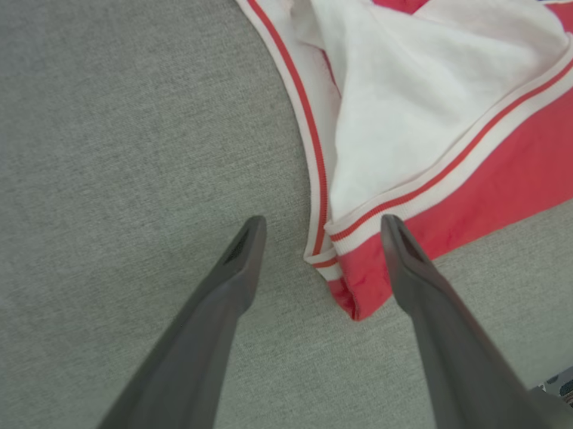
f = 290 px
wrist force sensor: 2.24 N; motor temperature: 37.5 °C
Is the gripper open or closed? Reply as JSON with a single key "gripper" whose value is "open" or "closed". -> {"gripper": "open"}
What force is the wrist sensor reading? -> 2.24 N
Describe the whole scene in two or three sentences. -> A piece of red and white fabric with striped edging lies loosely folded on a plain grey surface. Two dark gripper fingers reach in from the bottom of the view, spread apart. A small part of a dark object shows at the lower right edge.
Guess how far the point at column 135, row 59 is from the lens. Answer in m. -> 0.135 m
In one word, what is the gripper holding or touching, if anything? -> Fabric
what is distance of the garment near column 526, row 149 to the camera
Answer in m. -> 0.147 m
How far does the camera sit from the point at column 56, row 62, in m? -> 0.134 m
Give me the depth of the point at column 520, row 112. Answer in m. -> 0.132 m
